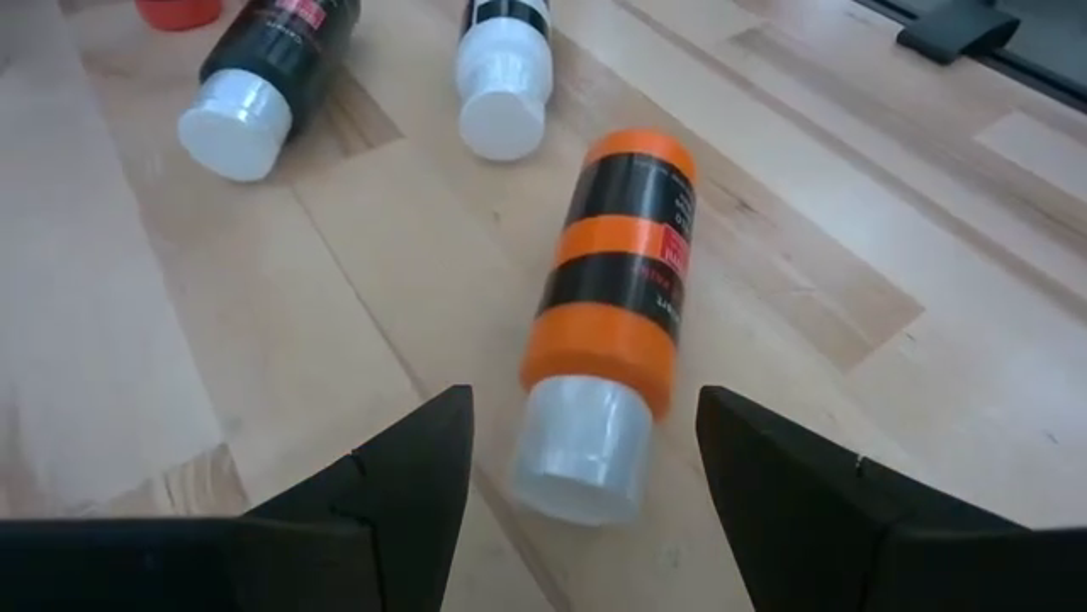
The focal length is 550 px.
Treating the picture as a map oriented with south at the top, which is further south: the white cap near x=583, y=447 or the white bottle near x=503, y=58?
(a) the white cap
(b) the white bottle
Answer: (b)
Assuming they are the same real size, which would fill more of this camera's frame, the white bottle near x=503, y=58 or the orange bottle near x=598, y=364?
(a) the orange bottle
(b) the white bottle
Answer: (a)
